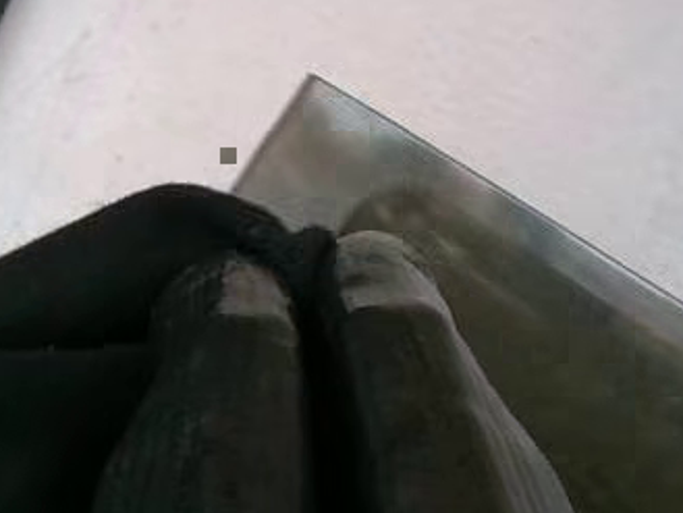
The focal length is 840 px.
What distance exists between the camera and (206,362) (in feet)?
0.238

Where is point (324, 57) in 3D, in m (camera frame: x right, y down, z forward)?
(-0.010, -0.115, 0.482)

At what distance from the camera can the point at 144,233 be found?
0.100 metres

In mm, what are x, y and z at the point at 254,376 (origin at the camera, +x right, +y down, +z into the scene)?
(-7, 10, 69)

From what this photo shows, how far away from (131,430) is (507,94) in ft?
1.291

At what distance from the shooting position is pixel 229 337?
2.97 inches

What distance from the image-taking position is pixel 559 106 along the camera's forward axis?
43.1 cm

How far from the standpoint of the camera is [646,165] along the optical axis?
1.363ft

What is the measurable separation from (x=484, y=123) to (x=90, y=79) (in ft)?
0.951

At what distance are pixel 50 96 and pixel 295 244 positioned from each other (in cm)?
54.4

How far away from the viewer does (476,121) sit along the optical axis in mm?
446

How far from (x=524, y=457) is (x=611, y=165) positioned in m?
0.379

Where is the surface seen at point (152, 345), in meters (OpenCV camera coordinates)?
(-0.020, 0.010, 0.089)

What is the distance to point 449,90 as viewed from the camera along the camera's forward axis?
1.480 ft

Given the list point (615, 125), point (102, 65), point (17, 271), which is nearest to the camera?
point (17, 271)

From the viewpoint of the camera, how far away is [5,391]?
84 millimetres

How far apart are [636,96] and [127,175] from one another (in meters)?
0.325

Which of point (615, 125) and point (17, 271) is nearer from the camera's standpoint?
point (17, 271)

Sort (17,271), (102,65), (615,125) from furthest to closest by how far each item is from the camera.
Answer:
(102,65), (615,125), (17,271)

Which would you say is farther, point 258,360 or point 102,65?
point 102,65

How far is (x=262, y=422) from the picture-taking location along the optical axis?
6.4 centimetres

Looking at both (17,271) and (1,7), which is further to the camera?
(1,7)

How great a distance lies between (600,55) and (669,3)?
0.120 ft
